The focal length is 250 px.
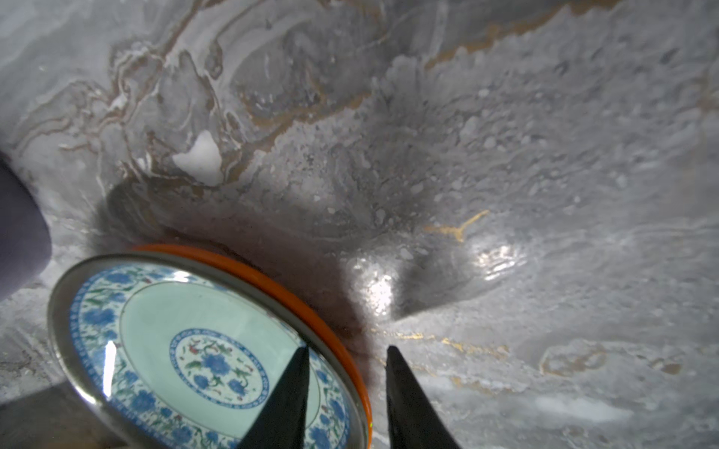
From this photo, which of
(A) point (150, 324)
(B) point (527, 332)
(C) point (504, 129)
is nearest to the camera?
(C) point (504, 129)

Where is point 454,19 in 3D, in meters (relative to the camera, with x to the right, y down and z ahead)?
(0.029, -0.049, 0.067)

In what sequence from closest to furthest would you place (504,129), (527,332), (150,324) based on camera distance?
1. (504,129)
2. (527,332)
3. (150,324)

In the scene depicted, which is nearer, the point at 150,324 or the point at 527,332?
the point at 527,332

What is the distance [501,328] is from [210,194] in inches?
4.94

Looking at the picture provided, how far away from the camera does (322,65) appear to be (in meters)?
0.08

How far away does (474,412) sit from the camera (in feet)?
0.38

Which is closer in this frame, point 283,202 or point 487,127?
point 487,127

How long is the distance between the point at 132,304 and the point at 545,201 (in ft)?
0.57

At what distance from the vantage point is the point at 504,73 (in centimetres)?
6.9

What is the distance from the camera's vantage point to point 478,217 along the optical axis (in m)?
0.08

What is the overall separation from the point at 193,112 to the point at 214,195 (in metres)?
0.03

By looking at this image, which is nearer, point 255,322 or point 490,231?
point 490,231

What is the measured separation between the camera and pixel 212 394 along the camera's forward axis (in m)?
0.14

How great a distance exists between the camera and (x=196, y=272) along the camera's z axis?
0.283 ft

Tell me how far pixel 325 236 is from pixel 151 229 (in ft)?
0.27

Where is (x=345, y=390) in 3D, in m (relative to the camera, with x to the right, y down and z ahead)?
(-0.001, 0.060, 0.093)

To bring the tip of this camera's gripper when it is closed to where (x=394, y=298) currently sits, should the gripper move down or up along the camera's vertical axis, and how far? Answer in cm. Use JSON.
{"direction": "up", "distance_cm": 2.0}

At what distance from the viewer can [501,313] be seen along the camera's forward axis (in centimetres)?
9.5

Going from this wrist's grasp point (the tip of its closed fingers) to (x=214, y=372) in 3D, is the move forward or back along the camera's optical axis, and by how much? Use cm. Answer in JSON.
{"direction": "forward", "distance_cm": 3.4}

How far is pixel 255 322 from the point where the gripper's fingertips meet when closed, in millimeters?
42

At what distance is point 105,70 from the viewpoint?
9.2 centimetres

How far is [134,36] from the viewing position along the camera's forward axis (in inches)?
3.36

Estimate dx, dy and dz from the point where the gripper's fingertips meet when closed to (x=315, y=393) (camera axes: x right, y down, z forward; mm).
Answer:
(-14, 26, 23)

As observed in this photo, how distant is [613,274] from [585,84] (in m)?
0.06

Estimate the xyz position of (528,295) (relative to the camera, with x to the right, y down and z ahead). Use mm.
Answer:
(65, 26, 90)

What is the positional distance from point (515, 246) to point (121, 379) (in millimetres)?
202
